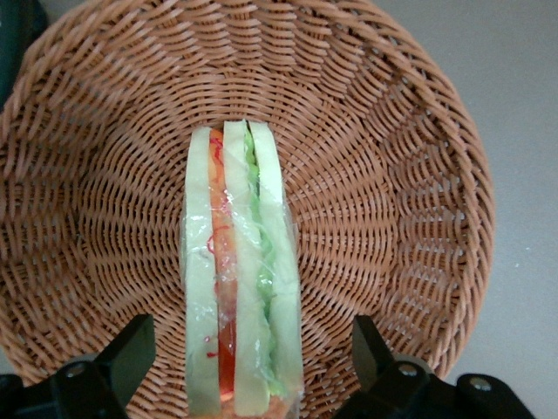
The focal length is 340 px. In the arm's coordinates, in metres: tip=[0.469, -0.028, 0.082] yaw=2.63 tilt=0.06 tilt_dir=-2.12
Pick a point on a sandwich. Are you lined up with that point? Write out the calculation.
Sandwich: pixel (240, 289)
Going straight down, the gripper lands at: (256, 322)
Offset right in the image ≈ -0.004 m
Offset up in the image ≈ 0.024 m
Image right, in the arm's axes = (cos(yaw), sin(yaw)) = (cos(2.63), sin(2.63)) = (-0.872, 0.490)
Image up, in the arm's axes = (-sin(yaw), cos(yaw)) = (-0.490, -0.872)
Move = offset right × image right + offset up × image up = -0.004 × (-0.872, 0.490) + 0.024 × (-0.490, -0.872) = (-0.008, -0.023) m
Target = tip + move = (0.469, -0.028) + (-0.008, -0.023) = (0.461, -0.051) m
Length of the move = √((-0.008)² + (-0.023)²) = 0.024 m
Lined up (within 0.02 m)? 0.024 ≥ 0.02, so no
